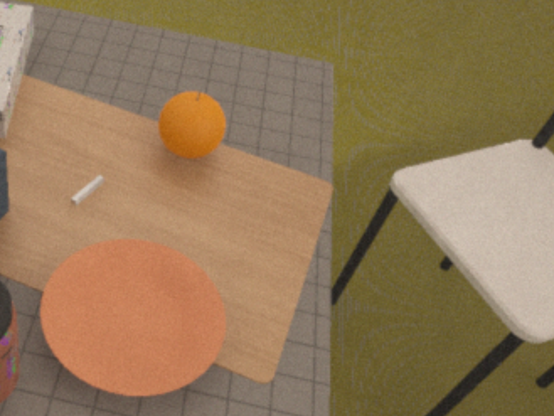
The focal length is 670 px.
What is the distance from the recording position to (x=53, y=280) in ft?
1.785

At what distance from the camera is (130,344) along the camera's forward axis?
0.543 m

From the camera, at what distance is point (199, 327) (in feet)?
1.855

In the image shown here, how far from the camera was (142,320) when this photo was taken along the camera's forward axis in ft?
1.844

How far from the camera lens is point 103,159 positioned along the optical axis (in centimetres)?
68.5

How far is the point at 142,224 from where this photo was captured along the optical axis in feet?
2.097

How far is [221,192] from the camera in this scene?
2.282 feet

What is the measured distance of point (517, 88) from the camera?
276.5 cm

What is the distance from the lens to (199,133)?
676 mm
